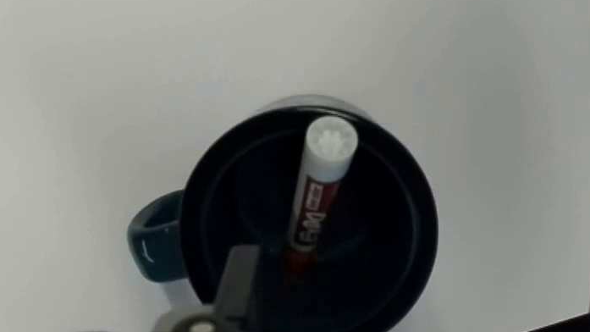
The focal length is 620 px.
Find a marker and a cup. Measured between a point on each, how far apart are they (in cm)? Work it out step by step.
Marker: pixel (332, 139), depth ≈ 22.0 cm
Cup: pixel (332, 306), depth ≈ 27.9 cm
Difference in the image plane ≈ 6.9 cm
Depth difference = 27.9 - 22.0 = 5.9 cm
Total distance = √(difference in the image plane² + depth difference²) = √(6.9² + 5.9²) = 9.1 cm
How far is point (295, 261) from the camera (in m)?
0.305
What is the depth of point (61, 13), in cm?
30.5
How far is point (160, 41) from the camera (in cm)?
30.9
